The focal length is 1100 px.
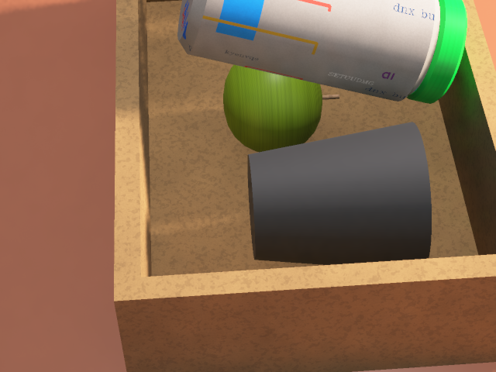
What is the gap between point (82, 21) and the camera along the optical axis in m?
0.723

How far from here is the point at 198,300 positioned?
1.617 ft

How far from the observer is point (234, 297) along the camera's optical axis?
493mm

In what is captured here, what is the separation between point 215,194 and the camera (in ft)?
2.041

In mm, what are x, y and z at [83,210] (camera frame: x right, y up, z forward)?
(-93, -14, 619)

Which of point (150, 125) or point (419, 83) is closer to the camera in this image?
point (419, 83)

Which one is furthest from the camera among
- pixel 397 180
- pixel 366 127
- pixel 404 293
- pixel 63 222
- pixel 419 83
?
pixel 366 127

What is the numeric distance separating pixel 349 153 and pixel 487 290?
0.096 m

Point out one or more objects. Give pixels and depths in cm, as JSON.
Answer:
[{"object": "jar", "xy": [335, 42], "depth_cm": 55.5}]

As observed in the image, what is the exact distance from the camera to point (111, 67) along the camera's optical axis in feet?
2.278

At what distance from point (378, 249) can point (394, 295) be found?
45 millimetres

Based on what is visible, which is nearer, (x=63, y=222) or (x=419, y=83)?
(x=419, y=83)

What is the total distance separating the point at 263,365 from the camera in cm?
53.9

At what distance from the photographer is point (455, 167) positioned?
633 millimetres

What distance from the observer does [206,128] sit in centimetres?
65.5

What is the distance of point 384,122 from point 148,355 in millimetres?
219

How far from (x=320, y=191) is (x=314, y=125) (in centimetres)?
8.7

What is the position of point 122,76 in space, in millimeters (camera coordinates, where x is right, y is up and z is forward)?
(-66, 58, 581)
